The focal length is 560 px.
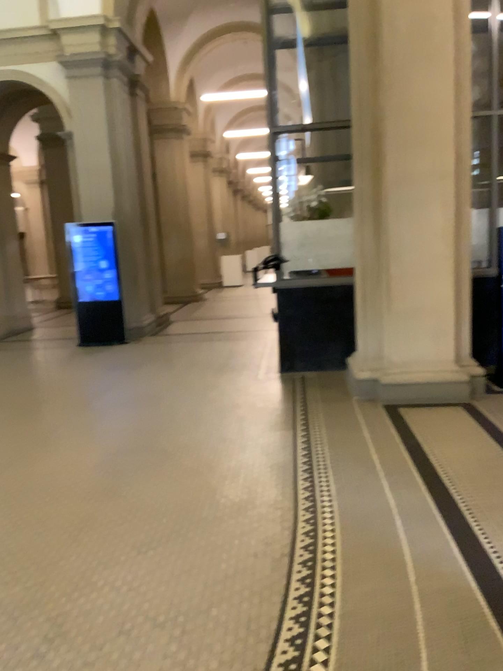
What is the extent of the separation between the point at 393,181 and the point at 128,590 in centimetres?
356

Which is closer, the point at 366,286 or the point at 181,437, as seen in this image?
the point at 181,437

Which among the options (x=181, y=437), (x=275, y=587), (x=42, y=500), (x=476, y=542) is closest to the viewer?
(x=275, y=587)

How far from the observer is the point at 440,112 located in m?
4.39

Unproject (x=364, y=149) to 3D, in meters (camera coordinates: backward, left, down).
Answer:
(-4.63, -0.92, -1.52)

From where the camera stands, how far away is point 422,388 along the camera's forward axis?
183 inches

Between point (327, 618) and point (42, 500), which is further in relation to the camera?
point (42, 500)

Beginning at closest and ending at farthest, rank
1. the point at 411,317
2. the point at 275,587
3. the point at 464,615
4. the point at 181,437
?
1. the point at 464,615
2. the point at 275,587
3. the point at 181,437
4. the point at 411,317

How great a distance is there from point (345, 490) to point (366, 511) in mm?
254

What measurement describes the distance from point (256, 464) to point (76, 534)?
1.19 m

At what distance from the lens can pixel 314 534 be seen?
105 inches

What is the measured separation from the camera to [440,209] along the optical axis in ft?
14.9

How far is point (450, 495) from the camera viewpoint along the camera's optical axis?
2.99 meters

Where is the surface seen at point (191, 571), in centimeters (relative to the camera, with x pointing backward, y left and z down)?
(-244, 27, 103)

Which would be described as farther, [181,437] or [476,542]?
[181,437]

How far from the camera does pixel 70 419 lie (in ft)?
15.3

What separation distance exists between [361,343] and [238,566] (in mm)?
2752

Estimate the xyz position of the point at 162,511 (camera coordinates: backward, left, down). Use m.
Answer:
(-3.00, 0.48, 0.95)

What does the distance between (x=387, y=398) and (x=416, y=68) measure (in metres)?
2.63

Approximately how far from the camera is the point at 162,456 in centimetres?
378

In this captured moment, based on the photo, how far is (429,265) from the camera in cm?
461

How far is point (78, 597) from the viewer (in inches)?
90.9

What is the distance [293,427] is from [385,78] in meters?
2.83
